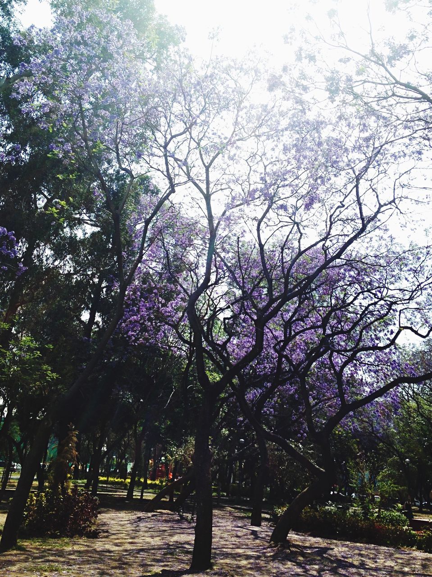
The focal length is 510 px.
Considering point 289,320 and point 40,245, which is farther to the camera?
point 40,245

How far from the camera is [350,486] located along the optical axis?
907 inches

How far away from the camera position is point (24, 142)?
52.0ft

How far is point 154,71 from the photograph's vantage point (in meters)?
13.3

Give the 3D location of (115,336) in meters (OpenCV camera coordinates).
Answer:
(-4.30, 2.04, 21.55)

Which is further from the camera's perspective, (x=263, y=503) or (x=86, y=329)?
(x=263, y=503)

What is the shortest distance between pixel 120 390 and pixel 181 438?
7.06 m

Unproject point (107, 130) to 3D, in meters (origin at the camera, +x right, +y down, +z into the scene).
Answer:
(-2.59, -3.75, 12.05)

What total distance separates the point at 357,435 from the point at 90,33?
24582mm

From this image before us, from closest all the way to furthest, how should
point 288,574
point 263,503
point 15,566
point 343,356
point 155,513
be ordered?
1. point 15,566
2. point 288,574
3. point 343,356
4. point 155,513
5. point 263,503

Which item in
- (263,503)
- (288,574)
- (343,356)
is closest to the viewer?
(288,574)

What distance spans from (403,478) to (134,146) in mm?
35922

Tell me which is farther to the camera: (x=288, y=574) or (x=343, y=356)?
(x=343, y=356)

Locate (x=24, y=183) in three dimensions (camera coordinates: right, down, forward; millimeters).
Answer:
(-6053, -3318, 15953)

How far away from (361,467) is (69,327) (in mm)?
13689

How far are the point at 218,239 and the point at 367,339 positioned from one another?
17.5 feet

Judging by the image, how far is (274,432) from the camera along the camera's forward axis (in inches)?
773

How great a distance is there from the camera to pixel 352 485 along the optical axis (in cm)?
2152

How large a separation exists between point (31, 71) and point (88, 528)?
1154 cm

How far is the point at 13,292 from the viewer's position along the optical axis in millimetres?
15961

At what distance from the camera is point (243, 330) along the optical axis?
1570cm

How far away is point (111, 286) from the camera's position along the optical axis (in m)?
20.6

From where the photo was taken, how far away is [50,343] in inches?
835
